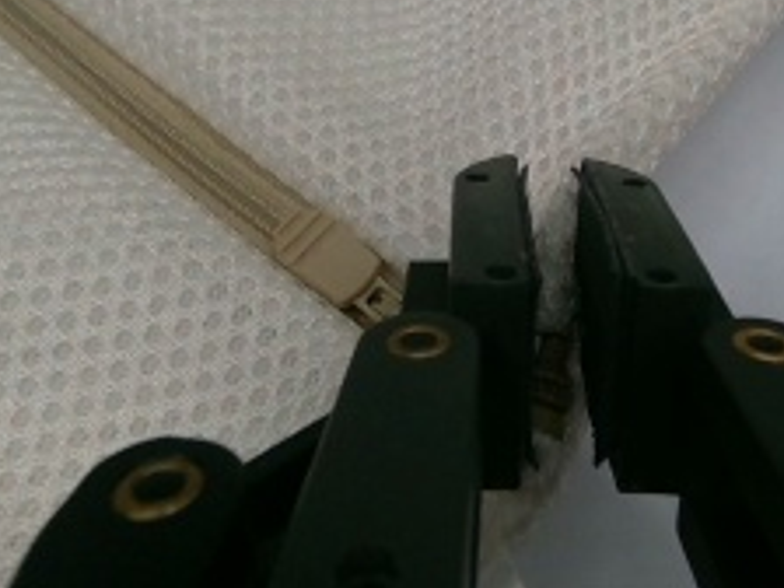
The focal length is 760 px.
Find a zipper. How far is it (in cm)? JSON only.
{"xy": [222, 176], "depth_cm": 11.1}
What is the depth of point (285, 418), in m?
0.094
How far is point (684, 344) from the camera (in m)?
0.074
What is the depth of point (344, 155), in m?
0.114
